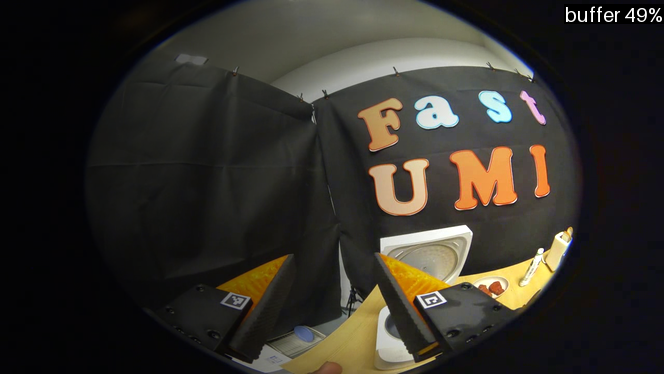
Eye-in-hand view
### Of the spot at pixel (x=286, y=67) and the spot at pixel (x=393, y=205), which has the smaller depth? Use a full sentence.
Measured from the camera, the closer of the spot at pixel (x=286, y=67) and the spot at pixel (x=393, y=205) is the spot at pixel (x=393, y=205).

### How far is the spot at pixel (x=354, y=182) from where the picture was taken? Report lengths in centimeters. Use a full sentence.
The depth of the spot at pixel (x=354, y=182) is 101.3cm.

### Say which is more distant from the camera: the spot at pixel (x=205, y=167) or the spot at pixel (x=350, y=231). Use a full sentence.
For the spot at pixel (x=205, y=167) versus the spot at pixel (x=350, y=231), the deeper object is the spot at pixel (x=350, y=231).

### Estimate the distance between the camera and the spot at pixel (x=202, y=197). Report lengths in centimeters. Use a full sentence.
The camera is separated from the spot at pixel (x=202, y=197) by 40.6cm.

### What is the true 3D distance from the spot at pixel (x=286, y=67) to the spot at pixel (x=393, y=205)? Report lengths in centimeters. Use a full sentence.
A straight line from the spot at pixel (x=286, y=67) to the spot at pixel (x=393, y=205) would be 199.2cm long.

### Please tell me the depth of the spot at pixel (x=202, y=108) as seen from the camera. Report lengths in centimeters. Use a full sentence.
The spot at pixel (x=202, y=108) sits 41.2cm from the camera.

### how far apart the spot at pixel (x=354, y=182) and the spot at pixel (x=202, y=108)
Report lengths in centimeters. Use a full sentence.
From the spot at pixel (x=354, y=182) to the spot at pixel (x=202, y=108) it is 91.6cm.

